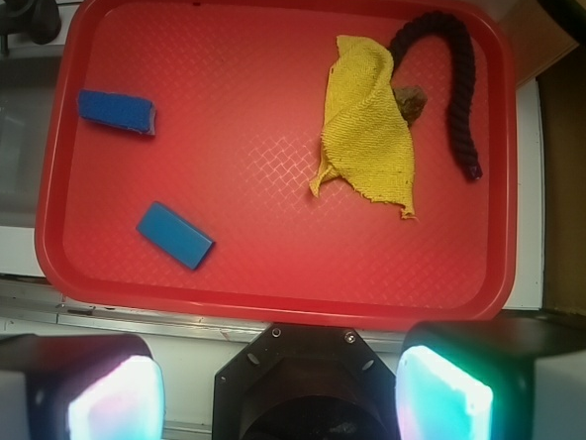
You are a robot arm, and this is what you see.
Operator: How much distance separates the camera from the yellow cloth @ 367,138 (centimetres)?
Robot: It's 29.3 centimeters away.
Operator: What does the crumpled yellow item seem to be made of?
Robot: Woven fabric
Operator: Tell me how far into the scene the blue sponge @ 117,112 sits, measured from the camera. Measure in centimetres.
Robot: 28.1 centimeters or so.
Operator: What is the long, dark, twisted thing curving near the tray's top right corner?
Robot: A piece of rope
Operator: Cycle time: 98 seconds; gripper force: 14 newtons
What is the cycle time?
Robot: The cycle time is 98 seconds.
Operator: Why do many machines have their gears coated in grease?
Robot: Grease reduces friction and wear between the gear teeth.
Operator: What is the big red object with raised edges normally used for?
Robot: Holding or carrying things
